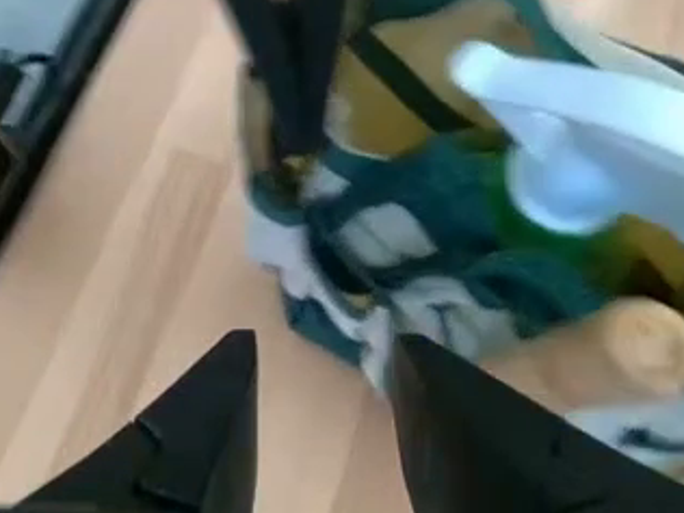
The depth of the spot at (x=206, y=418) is 74 millimeters.
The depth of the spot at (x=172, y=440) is 68 millimeters.
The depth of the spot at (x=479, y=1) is 206 millimeters.
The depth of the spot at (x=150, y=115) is 359 millimeters.
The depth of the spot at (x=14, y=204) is 336 millimeters.
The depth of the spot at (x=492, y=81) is 158 millimeters.
